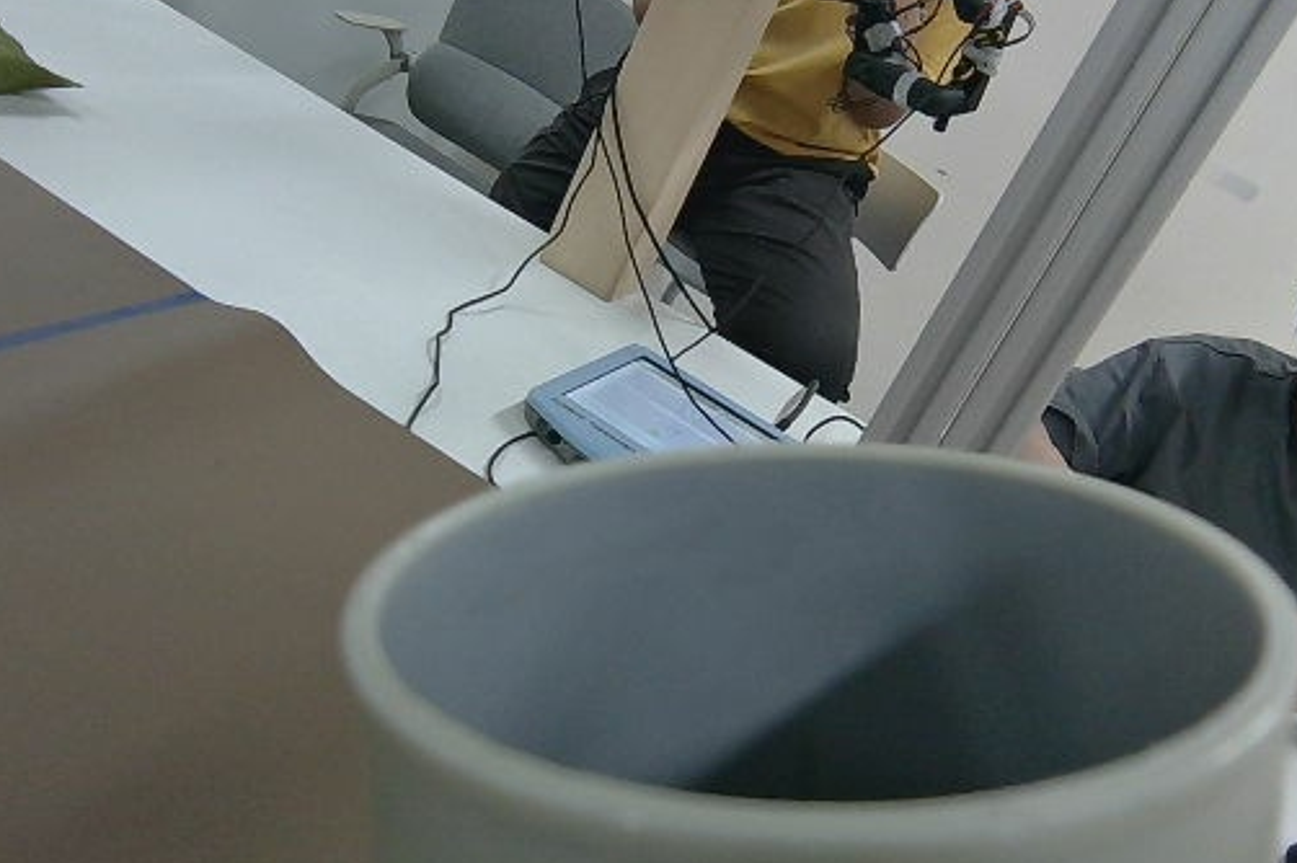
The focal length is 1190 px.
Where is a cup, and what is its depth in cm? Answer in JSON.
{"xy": [877, 701], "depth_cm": 14.3}
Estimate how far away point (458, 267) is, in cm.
117.2
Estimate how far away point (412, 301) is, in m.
1.058
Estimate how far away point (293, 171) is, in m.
1.198
